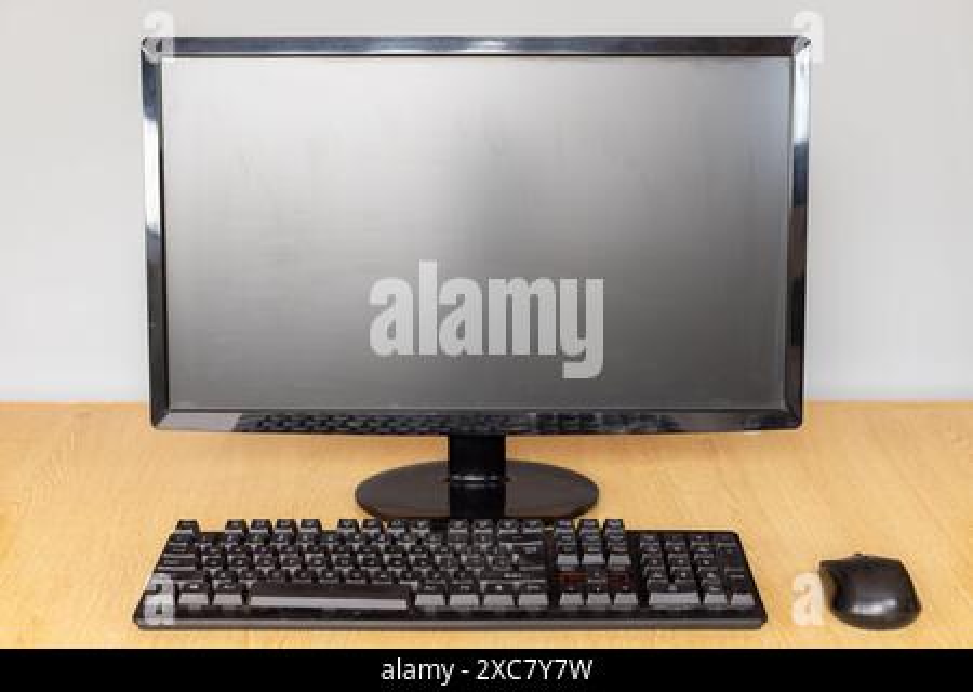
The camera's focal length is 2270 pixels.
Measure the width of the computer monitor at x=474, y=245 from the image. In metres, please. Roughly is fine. Roughly 0.50 m
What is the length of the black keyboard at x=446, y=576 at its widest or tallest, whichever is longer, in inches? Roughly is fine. Roughly 17 in
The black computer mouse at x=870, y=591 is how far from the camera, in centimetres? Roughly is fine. Roughly 157 cm
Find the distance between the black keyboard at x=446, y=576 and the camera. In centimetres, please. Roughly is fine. Roughly 160 cm
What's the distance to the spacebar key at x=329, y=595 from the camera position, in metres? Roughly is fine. Roughly 1.58 m
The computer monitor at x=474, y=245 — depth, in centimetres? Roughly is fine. Roughly 175 cm
